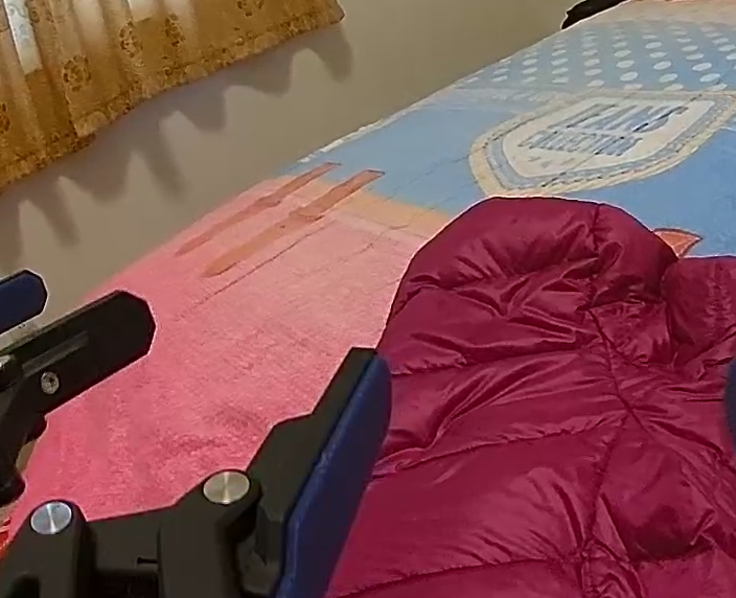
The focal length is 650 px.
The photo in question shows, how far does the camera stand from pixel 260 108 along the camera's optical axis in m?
1.75

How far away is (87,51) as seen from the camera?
1.41 m

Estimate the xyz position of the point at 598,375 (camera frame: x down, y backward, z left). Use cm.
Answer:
(3.8, -28.4, -10.5)

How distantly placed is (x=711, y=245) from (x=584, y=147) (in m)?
0.27

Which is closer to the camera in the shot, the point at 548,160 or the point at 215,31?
the point at 548,160

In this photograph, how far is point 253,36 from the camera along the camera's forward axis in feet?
5.37

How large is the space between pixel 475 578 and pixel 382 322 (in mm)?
329

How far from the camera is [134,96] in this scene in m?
1.50

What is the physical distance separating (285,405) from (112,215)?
4.332 ft

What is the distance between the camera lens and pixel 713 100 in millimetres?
678

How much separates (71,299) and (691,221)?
1559 mm

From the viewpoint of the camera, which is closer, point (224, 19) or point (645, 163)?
point (645, 163)

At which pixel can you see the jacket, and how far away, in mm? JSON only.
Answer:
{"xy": [580, 477], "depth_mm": 231}

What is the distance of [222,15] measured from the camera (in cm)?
157.5

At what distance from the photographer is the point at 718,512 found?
19.1 centimetres

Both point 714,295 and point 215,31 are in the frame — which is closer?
point 714,295

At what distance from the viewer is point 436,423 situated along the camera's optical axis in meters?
0.30

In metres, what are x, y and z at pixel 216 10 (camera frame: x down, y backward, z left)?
(-0.729, -1.564, 0.440)
